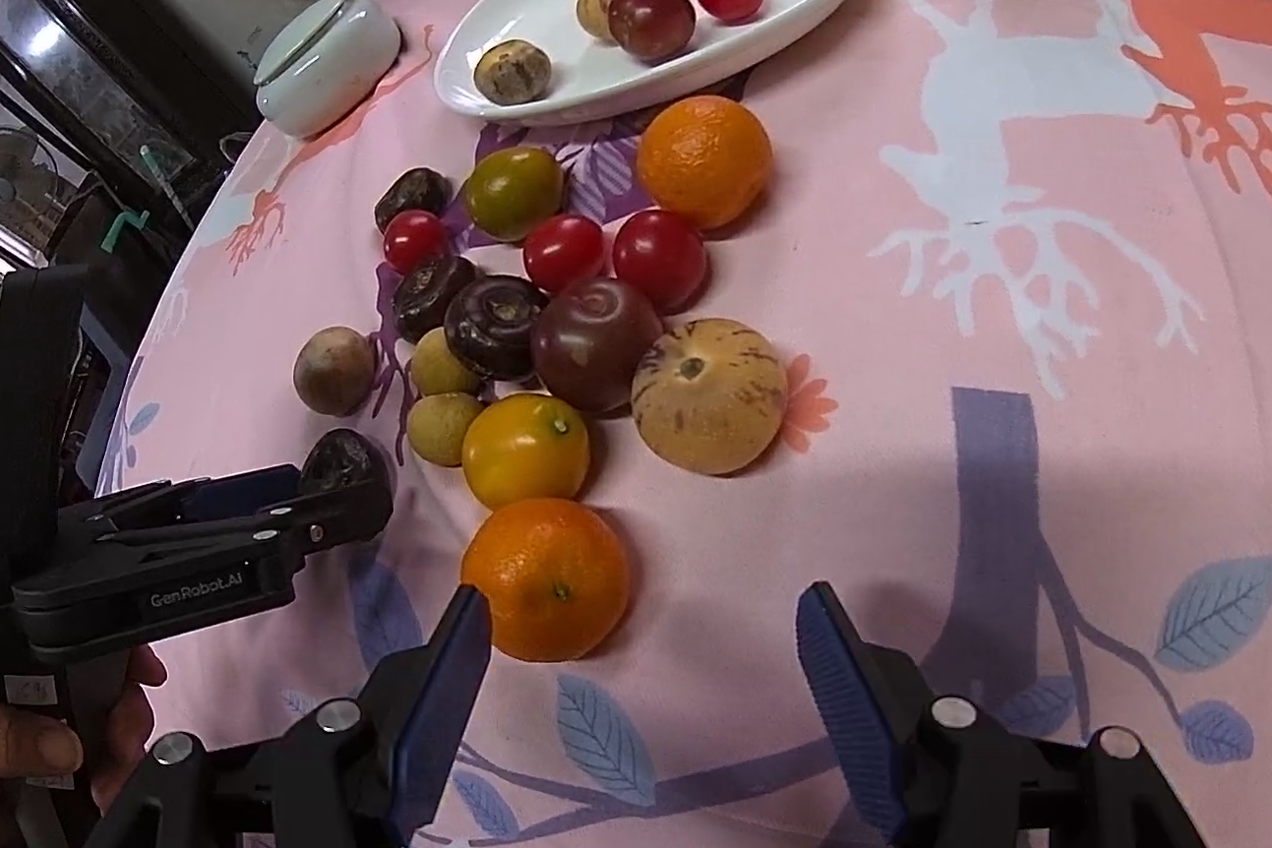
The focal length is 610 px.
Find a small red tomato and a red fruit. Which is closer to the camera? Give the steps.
Small red tomato: at (657, 254), depth ~ 18.2 cm
Red fruit: at (565, 250), depth ~ 20.5 cm
Comparison: 18.2 < 20.5
Closer to the camera: small red tomato
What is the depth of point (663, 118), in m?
0.180
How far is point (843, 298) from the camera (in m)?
0.177
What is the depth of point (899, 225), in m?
0.177
